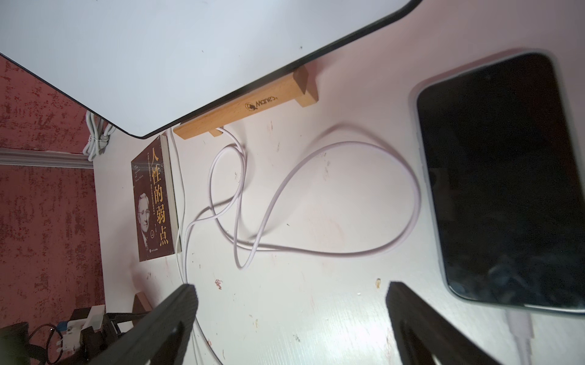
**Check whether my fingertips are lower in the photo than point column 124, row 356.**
No.

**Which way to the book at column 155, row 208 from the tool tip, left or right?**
Left.

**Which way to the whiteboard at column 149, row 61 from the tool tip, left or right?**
Left.

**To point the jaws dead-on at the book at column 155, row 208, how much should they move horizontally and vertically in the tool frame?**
256 millimetres left / 132 millimetres down.

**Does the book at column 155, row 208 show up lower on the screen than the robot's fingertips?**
No.

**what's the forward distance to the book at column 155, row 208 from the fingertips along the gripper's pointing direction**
Approximately 261 millimetres.

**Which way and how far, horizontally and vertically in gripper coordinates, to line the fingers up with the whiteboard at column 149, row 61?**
140 millimetres left / 95 millimetres up.

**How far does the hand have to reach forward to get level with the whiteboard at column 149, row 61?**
Approximately 165 millimetres.

